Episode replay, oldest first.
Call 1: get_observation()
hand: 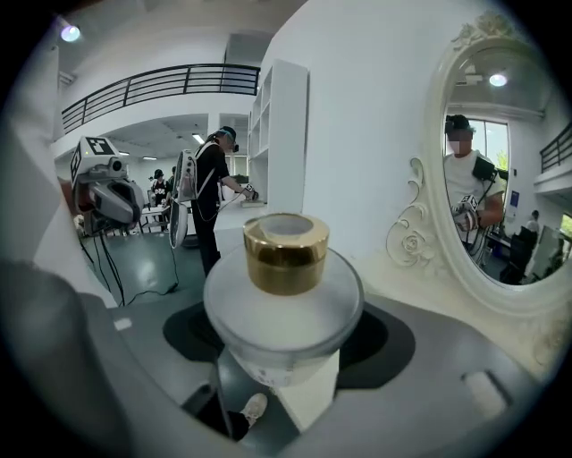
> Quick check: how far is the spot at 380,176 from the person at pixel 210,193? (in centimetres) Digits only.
135.6
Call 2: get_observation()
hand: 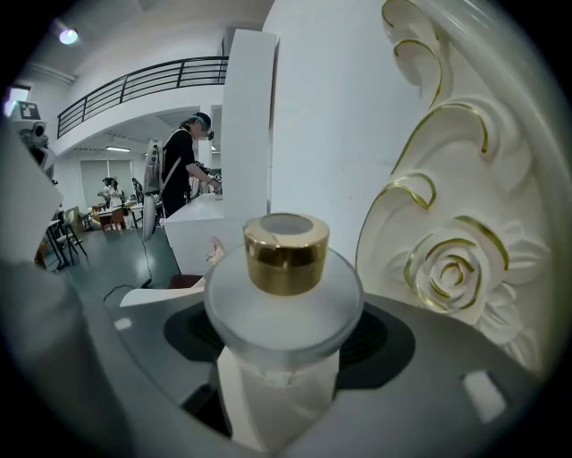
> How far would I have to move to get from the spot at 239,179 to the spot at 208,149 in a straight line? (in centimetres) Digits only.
271.7
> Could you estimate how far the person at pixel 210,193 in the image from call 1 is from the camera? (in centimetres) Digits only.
120.7
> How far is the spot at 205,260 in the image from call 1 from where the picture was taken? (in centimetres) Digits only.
136.0
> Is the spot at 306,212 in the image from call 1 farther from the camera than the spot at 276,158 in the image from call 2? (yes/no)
yes
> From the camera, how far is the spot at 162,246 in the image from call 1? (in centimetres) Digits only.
207.5
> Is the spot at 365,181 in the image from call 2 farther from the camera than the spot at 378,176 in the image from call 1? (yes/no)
no
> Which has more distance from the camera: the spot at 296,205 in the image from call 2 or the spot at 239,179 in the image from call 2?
spot at 239,179 in the image from call 2
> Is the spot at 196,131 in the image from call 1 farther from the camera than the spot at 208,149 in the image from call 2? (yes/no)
yes
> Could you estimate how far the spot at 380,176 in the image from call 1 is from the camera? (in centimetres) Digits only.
44.4
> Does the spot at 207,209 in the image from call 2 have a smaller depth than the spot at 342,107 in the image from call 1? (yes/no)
no
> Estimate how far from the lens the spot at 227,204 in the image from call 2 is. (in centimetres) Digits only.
74.1
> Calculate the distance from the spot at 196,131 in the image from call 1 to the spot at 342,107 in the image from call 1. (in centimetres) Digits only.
485.7
